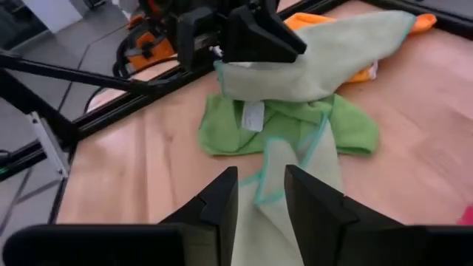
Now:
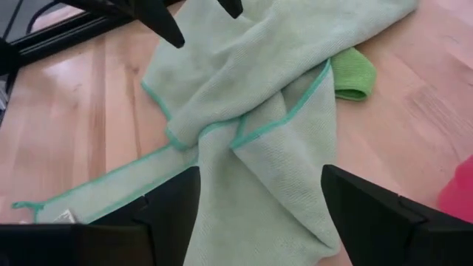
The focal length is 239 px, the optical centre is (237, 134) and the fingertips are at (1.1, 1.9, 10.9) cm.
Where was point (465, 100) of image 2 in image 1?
[470, 150]
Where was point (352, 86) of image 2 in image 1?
[356, 143]
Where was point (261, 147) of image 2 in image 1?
[284, 206]
